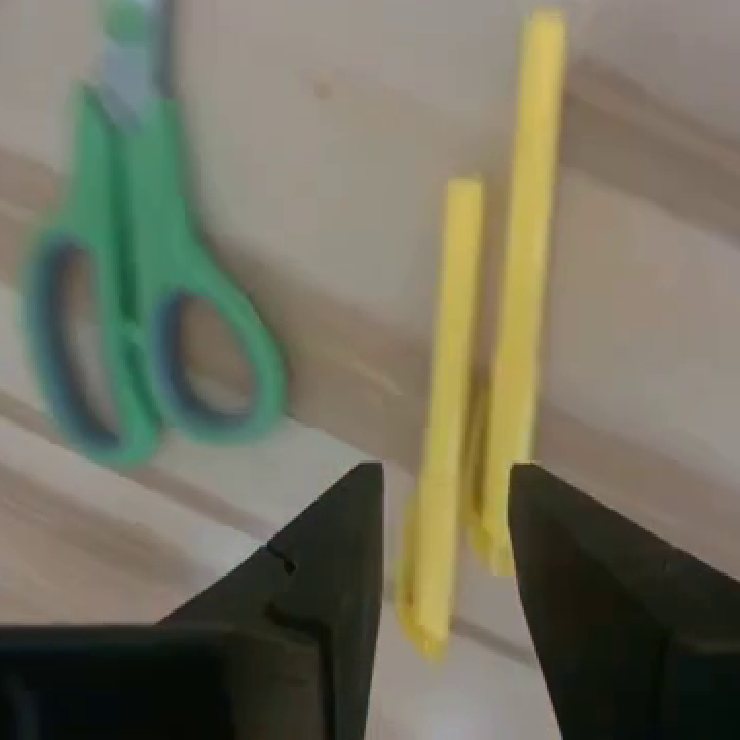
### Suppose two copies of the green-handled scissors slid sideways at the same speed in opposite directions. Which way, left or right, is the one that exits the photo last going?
Right

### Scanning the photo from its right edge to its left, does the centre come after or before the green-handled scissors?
Before

